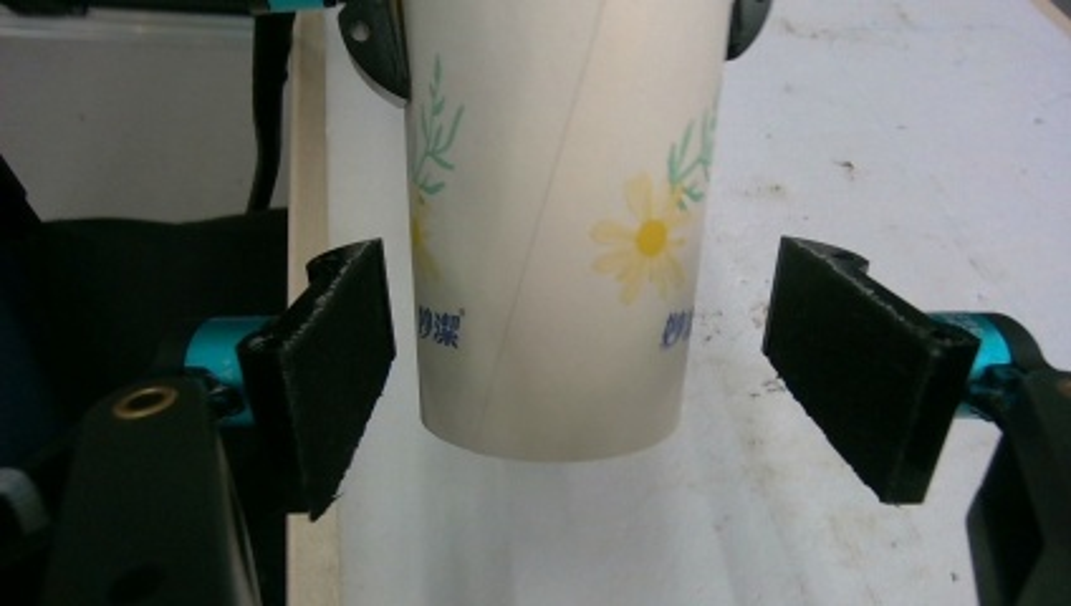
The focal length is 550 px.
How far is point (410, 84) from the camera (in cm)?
9.6
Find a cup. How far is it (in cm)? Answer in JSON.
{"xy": [556, 253], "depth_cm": 9.4}
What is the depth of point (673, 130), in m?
0.093
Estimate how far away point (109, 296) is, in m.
0.297
